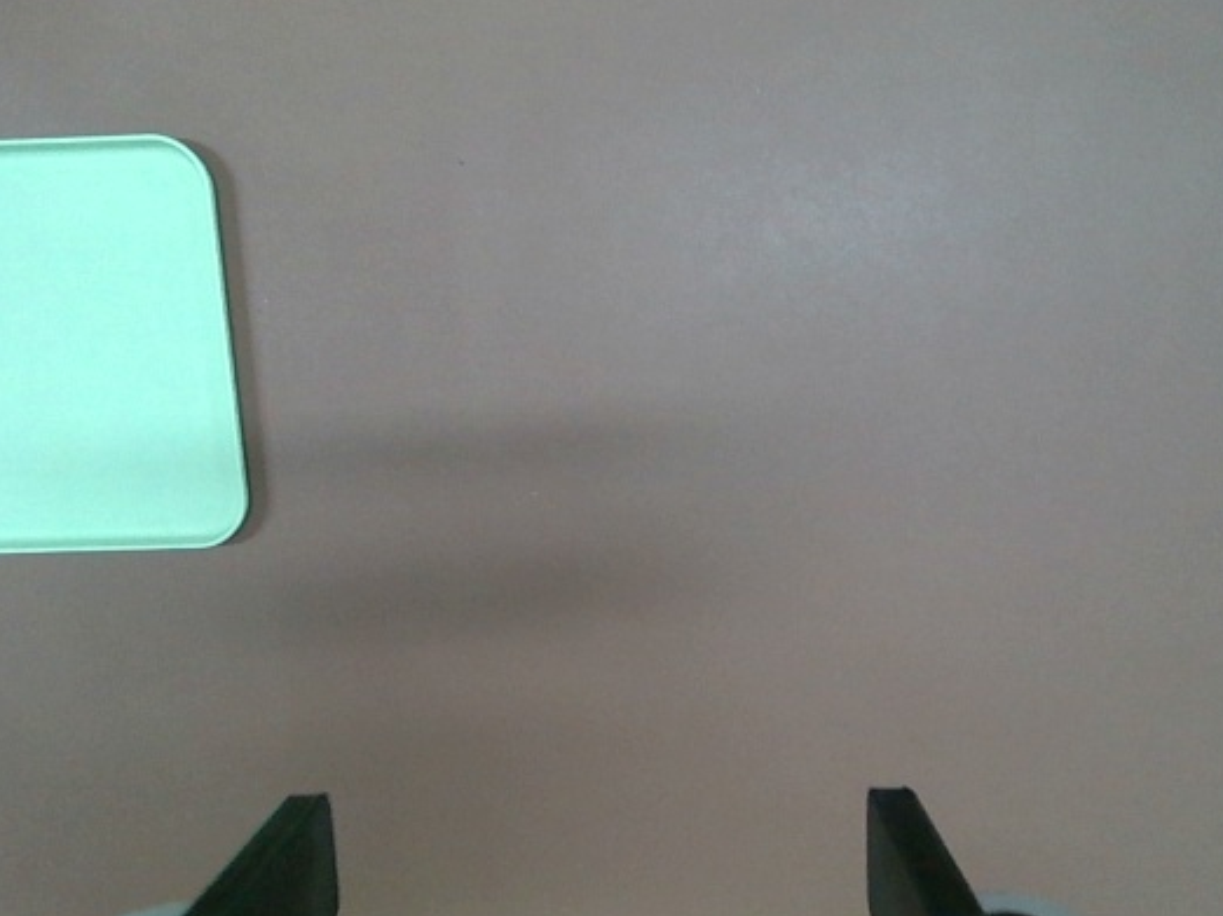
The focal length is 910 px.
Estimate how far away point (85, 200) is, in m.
0.57
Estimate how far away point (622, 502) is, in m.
0.61
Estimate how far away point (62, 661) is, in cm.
63.8
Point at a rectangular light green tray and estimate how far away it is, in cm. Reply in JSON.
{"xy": [71, 359], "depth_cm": 59.3}
